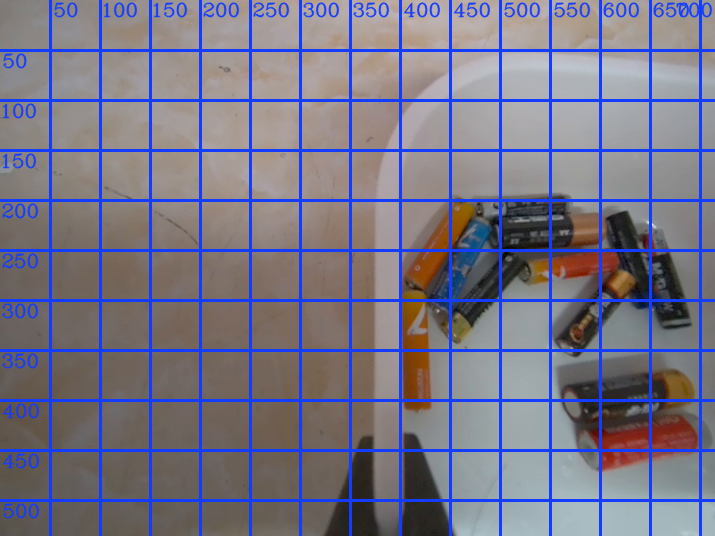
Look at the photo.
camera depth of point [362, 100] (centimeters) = 16.1
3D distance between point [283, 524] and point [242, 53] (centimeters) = 19.4
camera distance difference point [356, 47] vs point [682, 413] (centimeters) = 4.3
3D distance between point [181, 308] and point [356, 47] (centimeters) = 14.5
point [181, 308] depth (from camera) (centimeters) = 13.6
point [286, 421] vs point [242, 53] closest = point [286, 421]
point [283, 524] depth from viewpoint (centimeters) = 11.9
